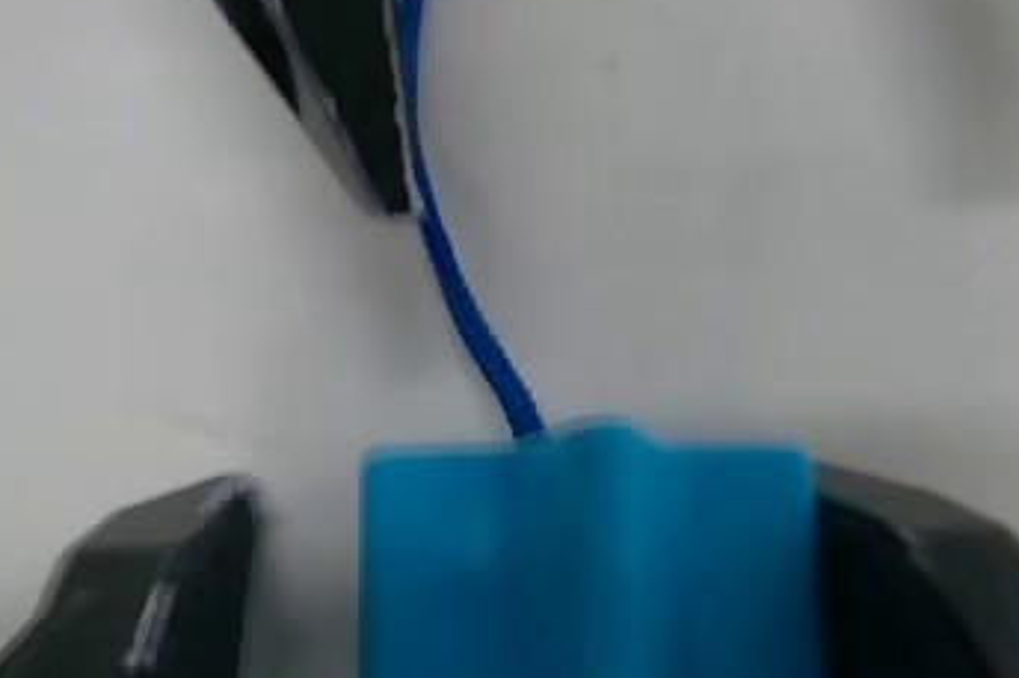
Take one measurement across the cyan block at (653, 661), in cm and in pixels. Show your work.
Physical size ≈ 3.3 cm
Edges: (362, 661), (822, 661)
Size in pixels = 822 − 362 = 460 px
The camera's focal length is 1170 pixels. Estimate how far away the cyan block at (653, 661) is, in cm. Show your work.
Distance from the camera = focal length × physical size ÷ size in pixels = 1170 × 3.3 ÷ 460 = 8.4 cm
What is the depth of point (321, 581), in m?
0.10
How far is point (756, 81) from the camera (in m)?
0.11
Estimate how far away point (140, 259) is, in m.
0.11
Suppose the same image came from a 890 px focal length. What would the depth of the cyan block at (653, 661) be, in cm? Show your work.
Distance from the camera = focal length × physical size ÷ size in pixels = 890 × 3.3 ÷ 460 = 6.4 cm
